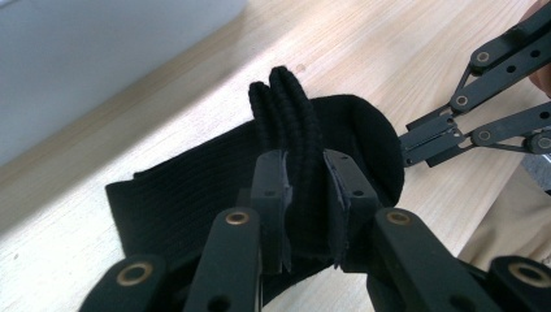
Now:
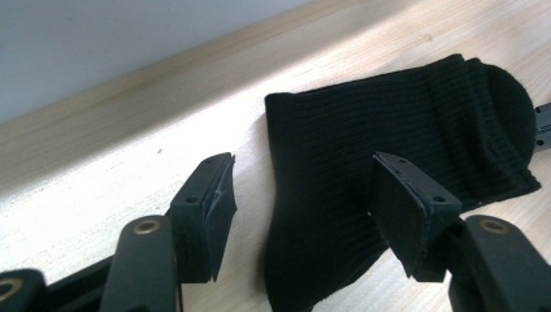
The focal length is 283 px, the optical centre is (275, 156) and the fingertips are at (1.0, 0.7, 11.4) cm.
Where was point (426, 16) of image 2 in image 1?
[298, 45]
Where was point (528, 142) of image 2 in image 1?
[395, 163]
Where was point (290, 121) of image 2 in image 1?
[134, 203]
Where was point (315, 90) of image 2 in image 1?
[170, 159]
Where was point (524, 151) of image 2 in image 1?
[393, 172]
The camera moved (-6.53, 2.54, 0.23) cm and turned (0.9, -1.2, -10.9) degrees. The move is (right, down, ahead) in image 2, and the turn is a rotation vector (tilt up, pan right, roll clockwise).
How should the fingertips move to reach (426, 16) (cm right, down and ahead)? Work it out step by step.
In image 1: (298, 45)
Lens distortion: small
Without the rotation = (298, 45) rotated by (-0.9, 1.2, 10.9) degrees = (324, 57)
Parallax in x = 324 - 426 = -102 px
Pixels from centre = 324 - 275 = 49 px
Depth = (focal length × move right - pixels from centre × move ahead) / parallax = (283 × (-6.53) - 49 × 0.23) / (-102) = (-1847.99 - 11.27) / (-102) = -1859.26 / (-102) = 18.2 cm
Right of the camera = (x - centre x) × depth / focal length = (426 - 275) × 18.2 / 283 = 9.7 cm
Down from the camera = (y - centre y) × depth / focal length = (16 - 156) × 18.2 / 283 = -9.0 cm
Offset = (right, down, depth) - fingertips = (9.7, -9.0, 18.2) - (1.0, 0.7, 11.4) = (8.7, -9.7, 6.8) cm
Is that point where the fingertips would close? no
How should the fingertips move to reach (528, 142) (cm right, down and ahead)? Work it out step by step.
In image 1: (395, 163)
Lens distortion: small
Without the rotation = (395, 163) rotated by (-0.9, 1.2, 10.9) degrees = (398, 191)
Parallax in x = 398 - 528 = -130 px
Pixels from centre = 398 - 275 = 123 px
Depth = (focal length × move right - pixels from centre × move ahead) / parallax = (283 × (-6.53) - 123 × 0.23) / (-130) = (-1847.99 - 28.29) / (-130) = -1876.28 / (-130) = 14.4 cm
Right of the camera = (x - centre x) × depth / focal length = (528 - 275) × 14.4 / 283 = 12.9 cm
Down from the camera = (y - centre y) × depth / focal length = (142 - 156) × 14.4 / 283 = -0.7 cm
Offset = (right, down, depth) - fingertips = (12.9, -0.7, 14.4) - (1.0, 0.7, 11.4) = (11.9, -1.4, 3.0) cm
Is that point where the fingertips would close? no
